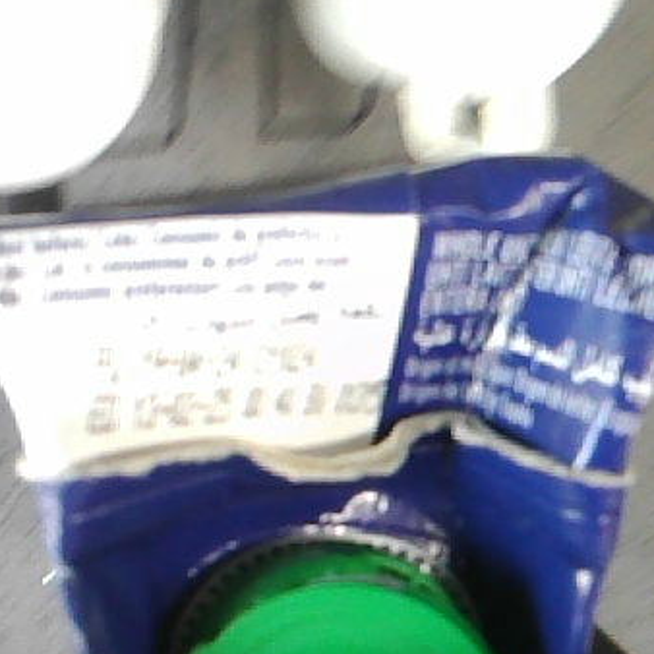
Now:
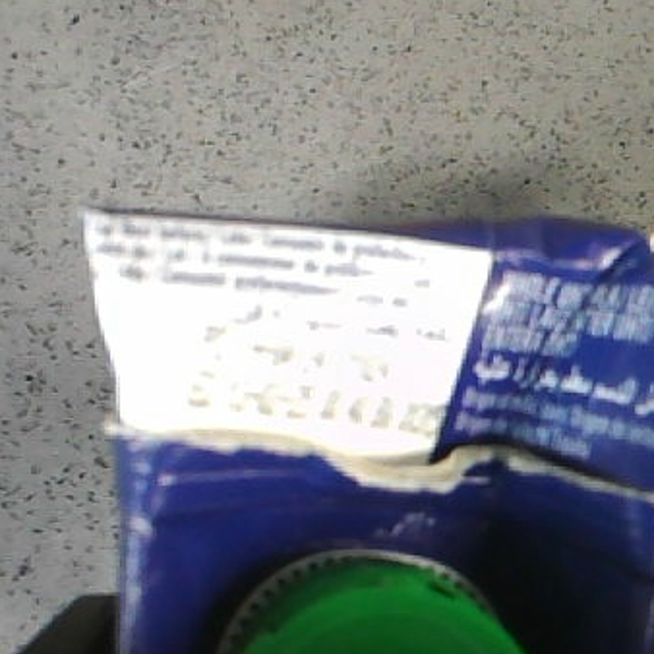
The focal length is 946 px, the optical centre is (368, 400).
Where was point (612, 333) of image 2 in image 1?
moved
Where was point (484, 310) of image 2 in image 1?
moved
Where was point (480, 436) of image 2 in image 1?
moved
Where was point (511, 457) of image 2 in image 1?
moved
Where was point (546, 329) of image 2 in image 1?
moved
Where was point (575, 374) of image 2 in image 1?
moved
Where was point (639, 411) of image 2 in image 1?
moved
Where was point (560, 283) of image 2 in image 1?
moved
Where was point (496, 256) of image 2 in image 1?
moved
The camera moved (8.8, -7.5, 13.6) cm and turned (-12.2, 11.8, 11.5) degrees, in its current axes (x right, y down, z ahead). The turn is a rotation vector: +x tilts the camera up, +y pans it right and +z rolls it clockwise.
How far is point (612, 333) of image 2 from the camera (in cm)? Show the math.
Same point in image 1: it moved, so can't triangulate
Depth by eye ≈ 8.9 cm
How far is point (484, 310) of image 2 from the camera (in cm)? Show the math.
Same point in image 1: it moved, so can't triangulate
Depth by eye ≈ 8.8 cm
